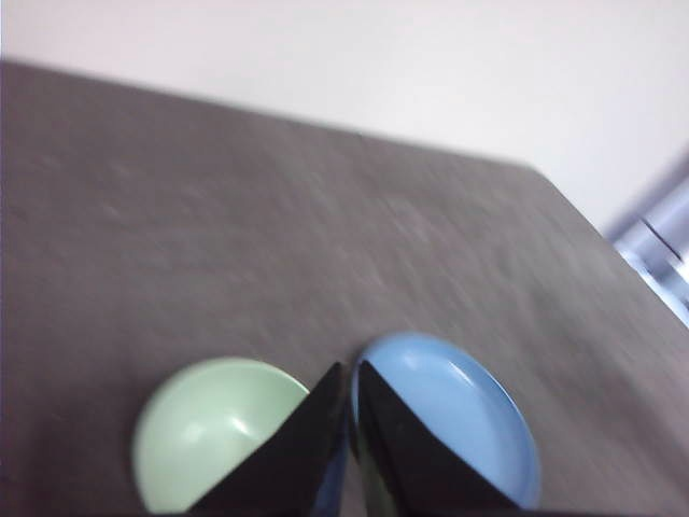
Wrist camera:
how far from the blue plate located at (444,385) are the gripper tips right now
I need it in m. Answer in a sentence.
The separation between the fingertips and the blue plate located at (444,385) measures 0.423 metres.

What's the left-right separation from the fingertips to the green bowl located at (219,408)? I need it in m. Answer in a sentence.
To line the gripper up with the green bowl located at (219,408), it needs to move 0.104 metres left.

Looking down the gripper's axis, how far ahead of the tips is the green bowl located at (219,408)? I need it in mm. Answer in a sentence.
In the pointing direction, the distance still to close between the jaws and the green bowl located at (219,408) is 210 millimetres.

